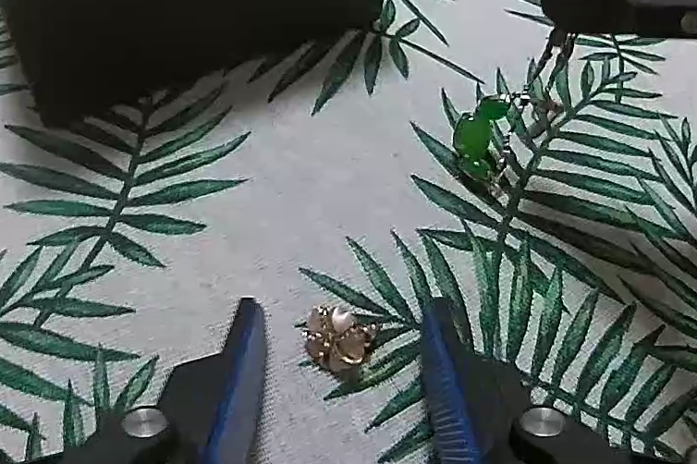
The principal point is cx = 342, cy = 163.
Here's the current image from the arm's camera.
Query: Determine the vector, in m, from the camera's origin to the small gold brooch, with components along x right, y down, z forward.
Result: (-0.001, 0.039, 0.128)
